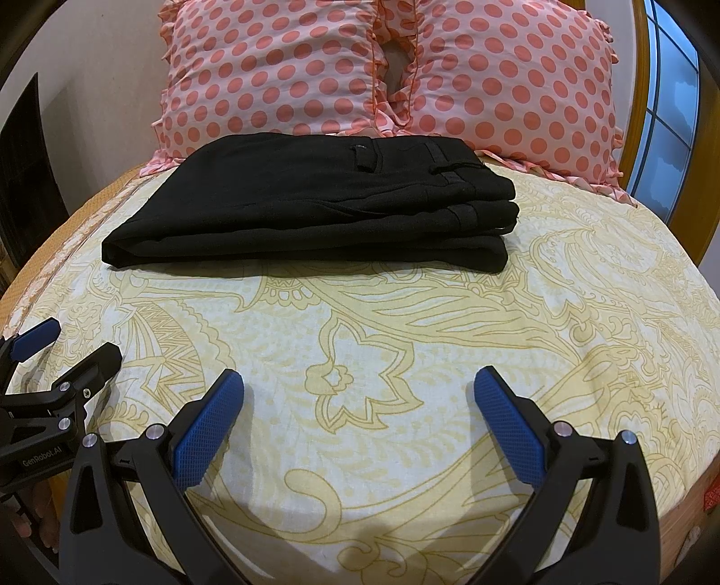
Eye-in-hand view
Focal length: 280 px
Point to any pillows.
279,68
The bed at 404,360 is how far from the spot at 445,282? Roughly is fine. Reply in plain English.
Best guess: 6 cm.
